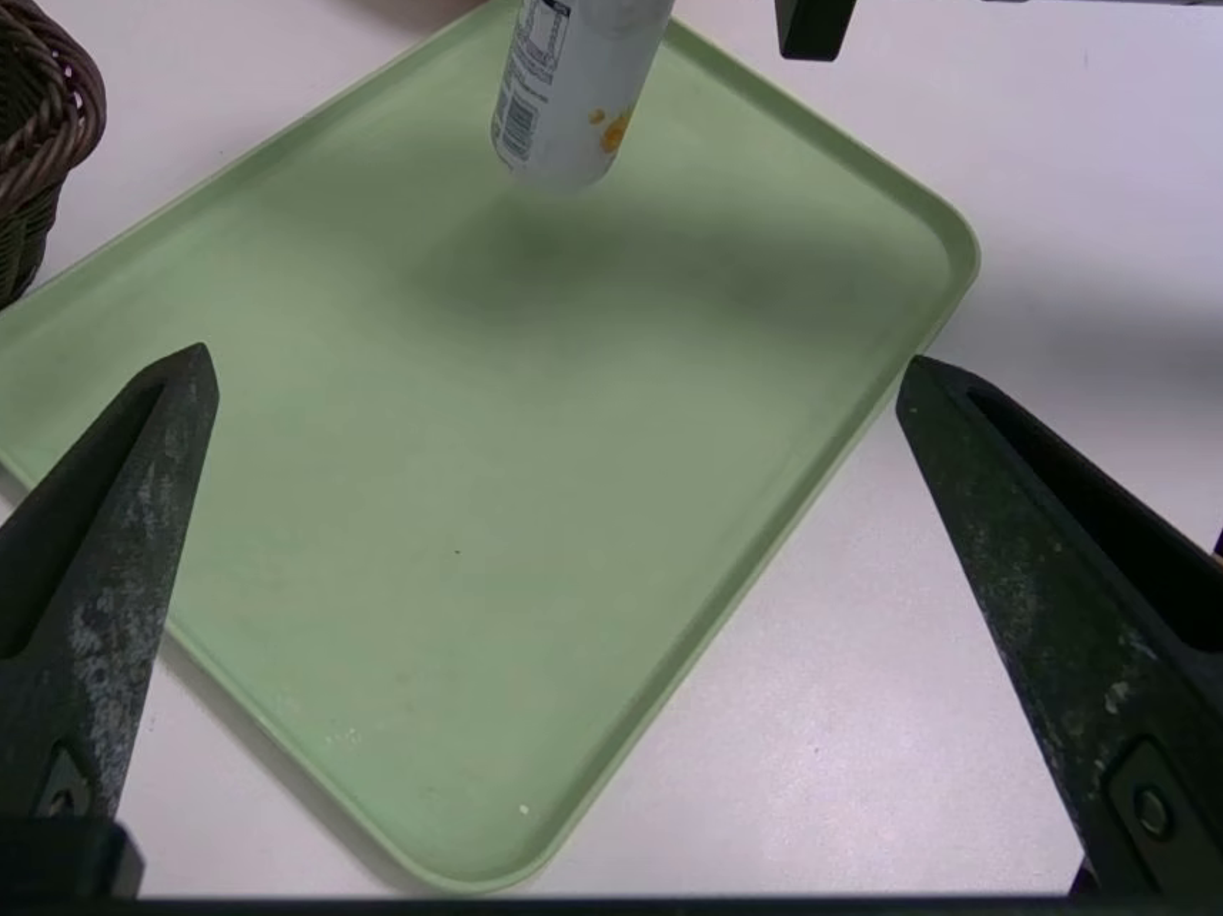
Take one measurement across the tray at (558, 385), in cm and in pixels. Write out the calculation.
Actual span ≈ 27.2 cm
Edge pixels: (205, 183), (745, 587)
Span in pixels = √((745 - 205)² + (587 - 183)²) = 674 px
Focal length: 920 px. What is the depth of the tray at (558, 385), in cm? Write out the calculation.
Depth = focal length × actual span / span in pixels = 920 × 27.2 / 674 = 37.1 cm
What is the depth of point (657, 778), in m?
0.304
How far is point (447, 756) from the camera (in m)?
0.296
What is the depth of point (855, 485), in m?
0.370
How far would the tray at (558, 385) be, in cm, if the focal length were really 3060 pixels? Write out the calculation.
Depth = focal length × actual span / span in pixels = 3060 × 27.2 / 674 = 123.5 cm
